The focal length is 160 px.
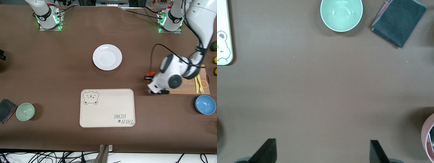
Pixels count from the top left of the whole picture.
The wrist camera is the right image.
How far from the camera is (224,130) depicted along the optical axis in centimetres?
60.2

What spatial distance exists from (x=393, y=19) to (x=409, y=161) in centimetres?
49.8

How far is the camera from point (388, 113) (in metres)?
0.533

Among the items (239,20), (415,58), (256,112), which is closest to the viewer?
(415,58)

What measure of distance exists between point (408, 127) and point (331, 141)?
276 mm

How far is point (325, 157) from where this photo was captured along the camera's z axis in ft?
1.903

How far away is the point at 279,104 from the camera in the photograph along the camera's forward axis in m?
0.566

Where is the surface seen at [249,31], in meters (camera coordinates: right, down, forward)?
(-0.250, -0.163, 0.539)

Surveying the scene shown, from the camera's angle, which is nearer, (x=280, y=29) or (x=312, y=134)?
(x=280, y=29)

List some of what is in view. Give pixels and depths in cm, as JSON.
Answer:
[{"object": "pink bowl", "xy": [429, 127], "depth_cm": 43.8}]

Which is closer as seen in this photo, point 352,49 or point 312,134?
point 352,49

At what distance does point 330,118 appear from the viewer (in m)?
0.556

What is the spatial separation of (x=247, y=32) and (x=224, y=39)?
0.080 m

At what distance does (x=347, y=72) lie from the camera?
1.728 feet

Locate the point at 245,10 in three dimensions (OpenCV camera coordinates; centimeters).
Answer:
(-25.6, -23.0, 52.9)

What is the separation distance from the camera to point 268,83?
1.833 feet

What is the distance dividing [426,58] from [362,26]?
23.3 centimetres

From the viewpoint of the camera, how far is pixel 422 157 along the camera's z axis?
544 mm
